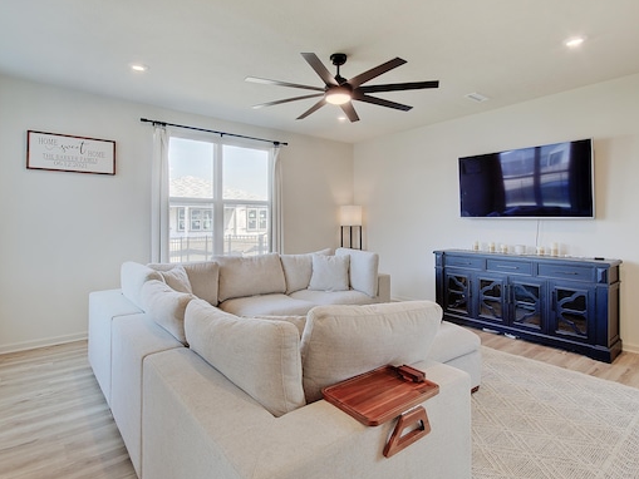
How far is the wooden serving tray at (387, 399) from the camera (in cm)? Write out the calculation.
Edge pixels: (333, 406), (425, 373)
Physical span ≈ 32.9 cm
Span in the image = √((425 - 333)² + (406 - 373)²) = 98 px
Focal length ≈ 350 px
Distance = focal length × physical span / span in the image = 350 × 32.9 / 98 = 117.5 cm
